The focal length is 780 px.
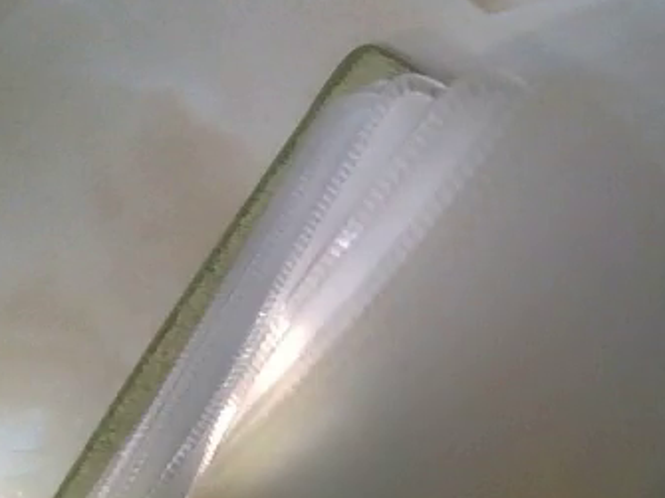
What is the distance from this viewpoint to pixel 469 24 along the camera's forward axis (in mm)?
105

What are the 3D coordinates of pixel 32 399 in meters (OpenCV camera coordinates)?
(-0.042, 0.021, 0.110)

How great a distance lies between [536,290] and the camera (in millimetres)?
97

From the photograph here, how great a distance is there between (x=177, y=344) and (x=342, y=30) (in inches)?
1.89

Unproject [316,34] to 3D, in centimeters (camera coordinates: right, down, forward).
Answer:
(-0.2, -2.9, 10.8)

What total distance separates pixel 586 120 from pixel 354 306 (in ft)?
0.128

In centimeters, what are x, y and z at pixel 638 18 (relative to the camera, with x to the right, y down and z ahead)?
(4.0, -3.0, 10.2)

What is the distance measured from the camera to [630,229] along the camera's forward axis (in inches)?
3.86

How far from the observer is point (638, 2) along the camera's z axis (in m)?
0.102

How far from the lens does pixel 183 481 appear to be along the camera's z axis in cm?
10.5

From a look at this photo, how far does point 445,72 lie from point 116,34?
4.6 cm

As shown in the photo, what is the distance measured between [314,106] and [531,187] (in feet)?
0.102

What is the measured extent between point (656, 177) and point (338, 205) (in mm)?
42

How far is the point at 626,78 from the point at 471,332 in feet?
0.129

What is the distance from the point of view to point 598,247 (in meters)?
0.098

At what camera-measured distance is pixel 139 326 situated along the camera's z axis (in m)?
0.108

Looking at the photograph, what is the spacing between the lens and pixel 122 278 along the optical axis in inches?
4.30

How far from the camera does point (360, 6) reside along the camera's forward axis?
10.8 cm
